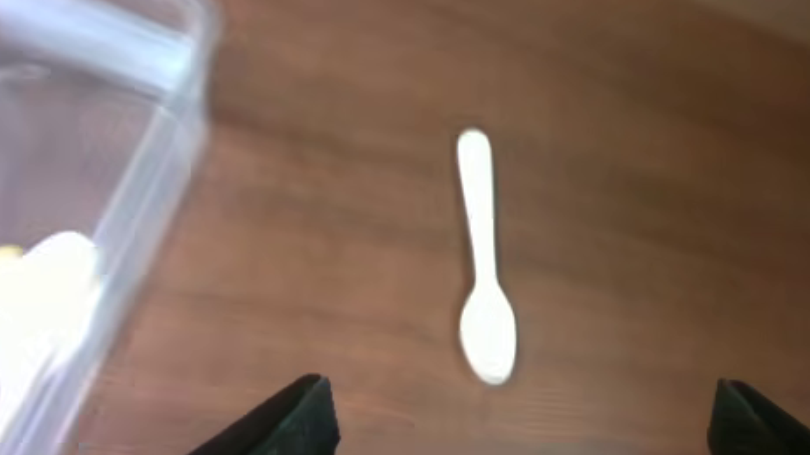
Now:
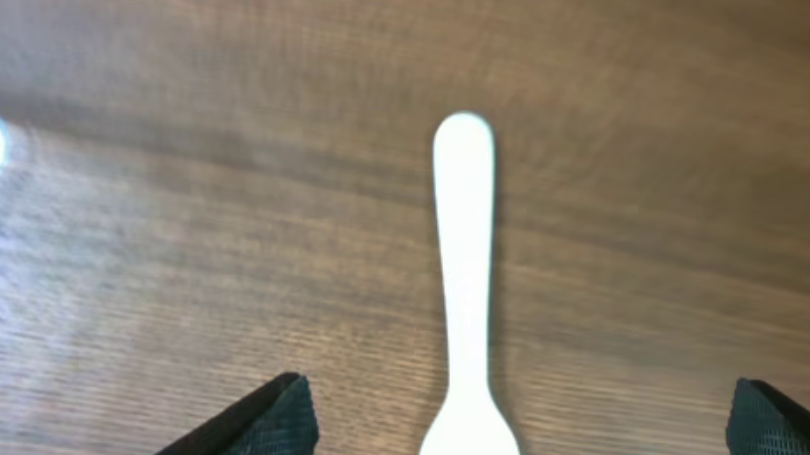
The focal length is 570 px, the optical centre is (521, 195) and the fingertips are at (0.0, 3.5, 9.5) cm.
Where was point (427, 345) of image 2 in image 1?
[458, 259]
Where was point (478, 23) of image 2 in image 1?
[476, 77]
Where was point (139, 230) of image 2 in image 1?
[283, 186]
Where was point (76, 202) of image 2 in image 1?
[244, 168]
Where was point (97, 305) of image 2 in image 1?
[262, 227]
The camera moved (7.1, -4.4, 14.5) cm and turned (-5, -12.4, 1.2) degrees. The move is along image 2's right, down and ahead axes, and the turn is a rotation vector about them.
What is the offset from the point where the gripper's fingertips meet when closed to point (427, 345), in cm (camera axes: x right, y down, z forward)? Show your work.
In image 1: (458, 259)
Lens distortion: small
With the camera's turn undone = (458, 259) rotated by (5, 12.4, -1.2) degrees = (583, 209)
Shift in x = 583 - 427 = 156 px
Pixels from centre = 583 - 521 = 62 px
Depth = (focal length * move right - pixels from centre * move ahead) / shift = (570 * 7.1 - 62 * 14.5) / 156 = (4047 - 899) / 156 = 3148 / 156 = 20.2 cm
Right of the camera = (x - centre x) * depth / focal length = (427 - 521) * 20.2 / 570 = -3.3 cm
Down from the camera = (y - centre y) * depth / focal length = (345 - 195) * 20.2 / 570 = 5.3 cm
Offset = (right, down, depth) - fingertips = (-3.3, 5.3, 20.2) - (0.0, 3.5, 9.5) = (-3.3, 1.8, 10.7) cm
Would the fingertips close on that exact spot? no
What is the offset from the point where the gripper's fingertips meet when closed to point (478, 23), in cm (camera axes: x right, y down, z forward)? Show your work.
In image 1: (476, 77)
Lens distortion: small
With the camera's turn undone = (476, 77) rotated by (5, 12.4, -1.2) degrees = (597, 23)
Shift in x = 597 - 478 = 119 px
Pixels from centre = 597 - 521 = 76 px
Depth = (focal length * move right - pixels from centre * move ahead) / shift = (570 * 7.1 - 76 * 14.5) / 119 = (4047 - 1102) / 119 = 2945 / 119 = 24.7 cm
Right of the camera = (x - centre x) * depth / focal length = (478 - 521) * 24.7 / 570 = -1.9 cm
Down from the camera = (y - centre y) * depth / focal length = (23 - 195) * 24.7 / 570 = -7.5 cm
Offset = (right, down, depth) - fingertips = (-1.9, -7.5, 24.7) - (0.0, 3.5, 9.5) = (-1.9, -11.0, 15.2) cm
Would the fingertips close on that exact spot? no
